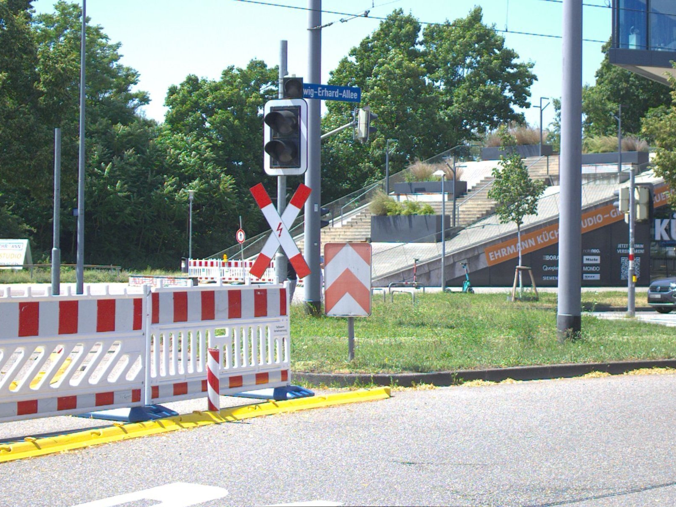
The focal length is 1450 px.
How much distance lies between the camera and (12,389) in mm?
12535

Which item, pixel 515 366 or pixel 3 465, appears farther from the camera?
pixel 515 366

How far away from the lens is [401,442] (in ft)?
36.4

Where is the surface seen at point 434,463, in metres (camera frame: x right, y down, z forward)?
(0.68, 1.47, 10.19)

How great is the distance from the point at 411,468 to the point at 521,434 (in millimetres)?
2047

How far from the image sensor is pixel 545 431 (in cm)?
1181

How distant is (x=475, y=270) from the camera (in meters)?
61.0

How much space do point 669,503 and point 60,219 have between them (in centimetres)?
7061

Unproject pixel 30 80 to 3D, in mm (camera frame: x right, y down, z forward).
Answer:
(-9975, -5561, 47039)

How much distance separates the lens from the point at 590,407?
13538 millimetres

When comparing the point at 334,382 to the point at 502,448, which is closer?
the point at 502,448

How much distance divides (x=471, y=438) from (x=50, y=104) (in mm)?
37211

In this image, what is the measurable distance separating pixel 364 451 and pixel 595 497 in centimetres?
217

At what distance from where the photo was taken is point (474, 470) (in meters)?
9.92

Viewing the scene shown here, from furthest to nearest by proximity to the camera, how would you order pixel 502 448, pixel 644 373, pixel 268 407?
pixel 644 373 → pixel 268 407 → pixel 502 448

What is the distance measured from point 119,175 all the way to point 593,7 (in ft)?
70.8

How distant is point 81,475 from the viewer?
8981 mm

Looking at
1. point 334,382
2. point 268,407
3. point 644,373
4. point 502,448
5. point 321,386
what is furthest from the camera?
point 644,373

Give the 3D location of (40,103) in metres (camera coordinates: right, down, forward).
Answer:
(-8.89, -4.44, 43.31)

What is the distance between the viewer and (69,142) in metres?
46.1

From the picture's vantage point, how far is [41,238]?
76715 millimetres

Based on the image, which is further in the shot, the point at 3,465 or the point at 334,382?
the point at 334,382

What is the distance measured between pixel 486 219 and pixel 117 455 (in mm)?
57497
